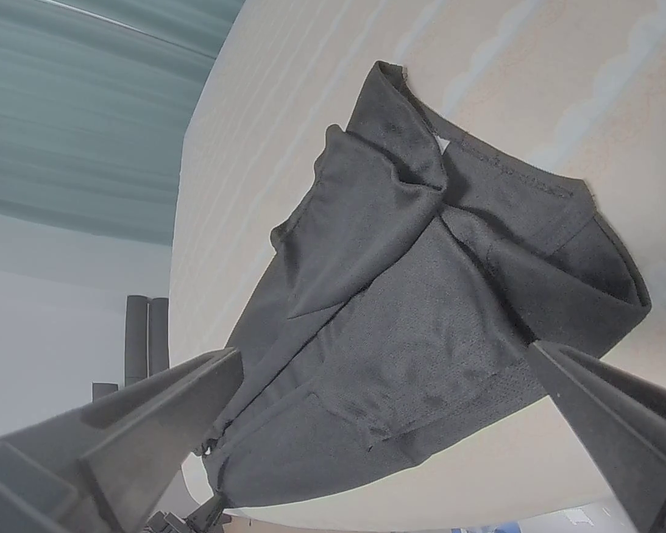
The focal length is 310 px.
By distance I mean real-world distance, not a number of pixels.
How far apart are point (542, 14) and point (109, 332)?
8.862 ft

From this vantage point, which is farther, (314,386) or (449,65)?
(314,386)

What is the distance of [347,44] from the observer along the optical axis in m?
0.28

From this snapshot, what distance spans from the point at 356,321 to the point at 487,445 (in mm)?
115

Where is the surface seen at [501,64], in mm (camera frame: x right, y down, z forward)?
(97, -114, 141)

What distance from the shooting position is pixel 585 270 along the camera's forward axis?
106mm

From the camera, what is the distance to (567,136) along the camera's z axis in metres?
0.11

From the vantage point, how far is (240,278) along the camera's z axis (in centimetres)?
46.2

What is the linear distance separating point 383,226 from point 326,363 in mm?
114

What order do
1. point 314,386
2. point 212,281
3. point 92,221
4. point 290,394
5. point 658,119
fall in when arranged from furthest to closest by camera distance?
1. point 92,221
2. point 212,281
3. point 290,394
4. point 314,386
5. point 658,119

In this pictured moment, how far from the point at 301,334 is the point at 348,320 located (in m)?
0.07

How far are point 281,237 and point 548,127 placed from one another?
25.7 centimetres

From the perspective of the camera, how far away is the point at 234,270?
0.49m

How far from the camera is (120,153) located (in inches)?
69.08

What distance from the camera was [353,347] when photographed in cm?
21.7

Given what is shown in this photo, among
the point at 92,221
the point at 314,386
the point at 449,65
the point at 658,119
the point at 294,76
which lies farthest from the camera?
the point at 92,221

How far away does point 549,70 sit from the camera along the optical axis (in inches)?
4.61

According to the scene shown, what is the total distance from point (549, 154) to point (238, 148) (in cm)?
54.1

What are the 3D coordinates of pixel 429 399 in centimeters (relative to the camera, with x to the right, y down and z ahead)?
(4.8, 7.2, 16.0)

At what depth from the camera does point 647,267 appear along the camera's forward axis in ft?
0.29

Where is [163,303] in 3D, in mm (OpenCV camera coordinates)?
(-1263, 308, 2286)

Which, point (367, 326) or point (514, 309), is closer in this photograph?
point (514, 309)
